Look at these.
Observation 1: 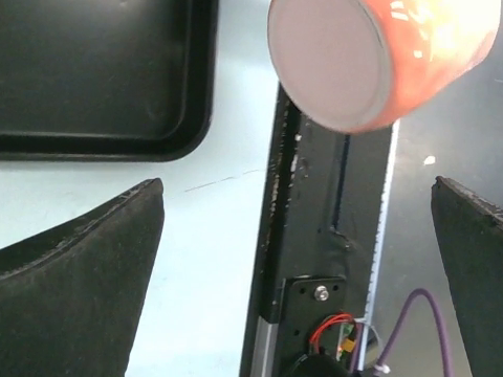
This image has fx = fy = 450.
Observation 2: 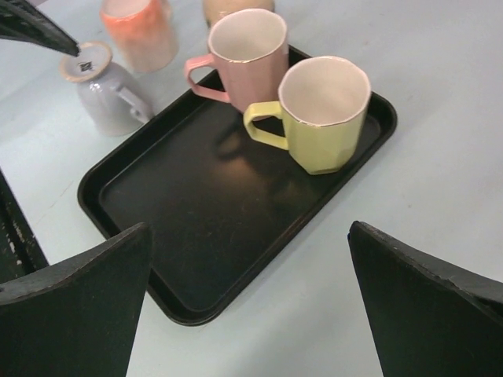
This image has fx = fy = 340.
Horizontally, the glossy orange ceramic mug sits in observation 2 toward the left.
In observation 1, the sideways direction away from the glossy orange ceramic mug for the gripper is left.
